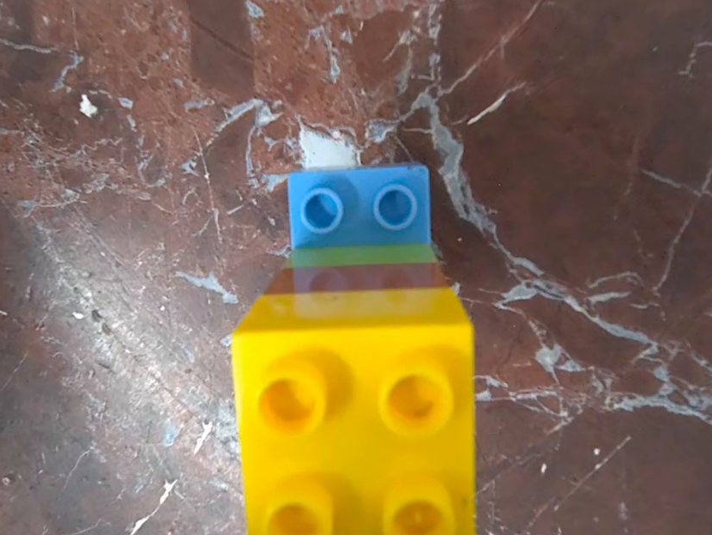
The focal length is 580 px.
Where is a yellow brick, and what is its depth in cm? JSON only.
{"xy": [352, 366], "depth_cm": 7.5}
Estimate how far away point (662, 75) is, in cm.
17.7
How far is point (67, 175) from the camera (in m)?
0.190
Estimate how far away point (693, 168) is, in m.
0.181
